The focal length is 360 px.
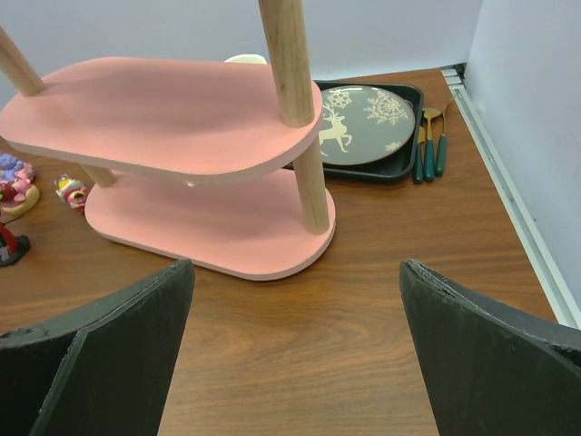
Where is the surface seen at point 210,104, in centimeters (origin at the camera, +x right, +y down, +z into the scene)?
(-8.9, -12.2, 36.2)

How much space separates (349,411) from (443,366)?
0.911 feet

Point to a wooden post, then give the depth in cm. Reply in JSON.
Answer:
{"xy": [300, 118], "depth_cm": 31.1}

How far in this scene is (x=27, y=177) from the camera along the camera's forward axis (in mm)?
632

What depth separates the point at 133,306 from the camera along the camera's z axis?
97 mm

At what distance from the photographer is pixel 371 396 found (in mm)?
350

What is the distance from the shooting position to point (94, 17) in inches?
25.59

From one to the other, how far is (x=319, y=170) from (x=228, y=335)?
0.704 feet

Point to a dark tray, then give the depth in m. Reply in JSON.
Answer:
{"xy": [413, 95], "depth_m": 0.620}

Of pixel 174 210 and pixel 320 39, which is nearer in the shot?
pixel 174 210

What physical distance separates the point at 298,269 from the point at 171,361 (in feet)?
1.015

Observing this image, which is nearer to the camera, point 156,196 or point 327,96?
point 156,196

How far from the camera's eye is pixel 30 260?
20.81 inches

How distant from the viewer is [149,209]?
519mm

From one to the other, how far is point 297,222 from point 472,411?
1.246 ft

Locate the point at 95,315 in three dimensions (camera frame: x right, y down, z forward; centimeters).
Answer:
(-4.9, 2.2, 8.6)

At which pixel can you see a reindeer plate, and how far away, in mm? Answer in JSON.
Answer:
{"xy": [363, 123], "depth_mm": 598}

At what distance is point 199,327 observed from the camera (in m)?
0.423

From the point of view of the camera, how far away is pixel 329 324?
403 mm

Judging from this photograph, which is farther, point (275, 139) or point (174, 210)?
point (174, 210)
